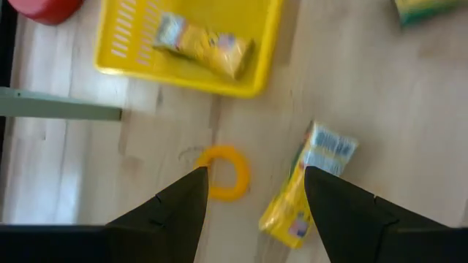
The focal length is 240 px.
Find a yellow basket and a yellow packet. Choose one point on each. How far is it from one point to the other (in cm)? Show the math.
Yellow basket: pixel (244, 17), depth ~ 20.6 cm
Yellow packet: pixel (218, 50), depth ~ 19.2 cm
Offset across the image ~ 4.0 cm
Depth offset = 20.6 - 19.2 = 1.4 cm
Total distance = sqrt(offset across the image**2 + depth offset**2) = sqrt(4.0**2 + 1.4**2) = 4.2 cm
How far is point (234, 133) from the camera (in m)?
0.211
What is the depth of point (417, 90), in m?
0.161
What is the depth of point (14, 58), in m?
0.342
